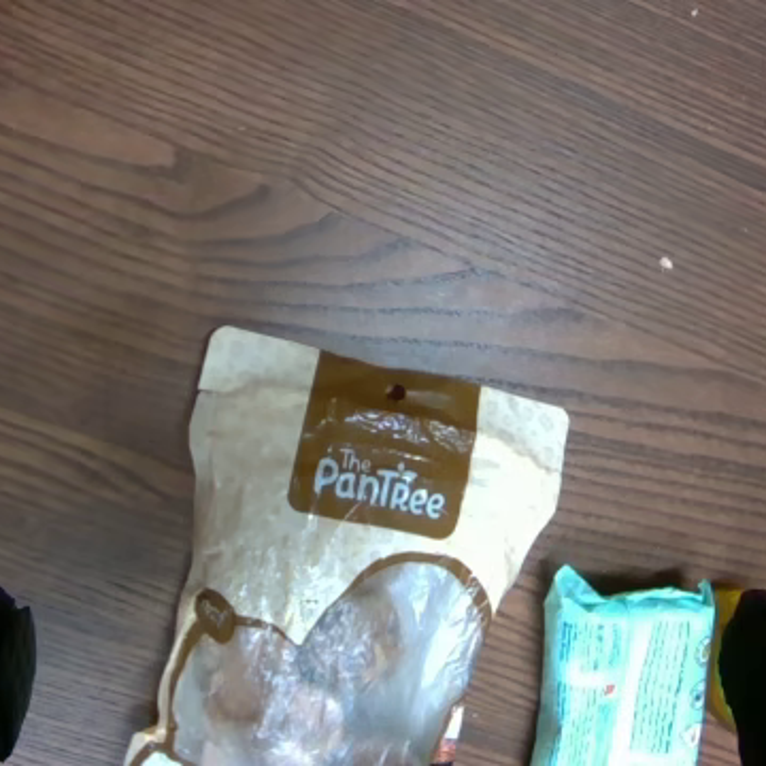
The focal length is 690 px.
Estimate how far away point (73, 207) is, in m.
0.277
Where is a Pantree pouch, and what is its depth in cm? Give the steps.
Pixel: (379, 471)
Edge pixels: (195, 549), (494, 606)
Span in pixels = sqrt((494 - 195)^2 + (606 - 549)^2) = 304 px
Actual span ≈ 12.6 cm
Depth = focal length * actual span / span in pixels = 690 * 12.6 / 304 = 28.6 cm
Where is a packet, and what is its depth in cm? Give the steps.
Pixel: (630, 641)
Edge pixels: (544, 665), (706, 678)
Span in pixels = sqrt((706 - 544)^2 + (678 - 665)^2) = 163 px
Actual span ≈ 6.9 cm
Depth = focal length * actual span / span in pixels = 690 * 6.9 / 163 = 29.2 cm
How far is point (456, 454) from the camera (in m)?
0.279
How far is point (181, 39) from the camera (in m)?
0.278
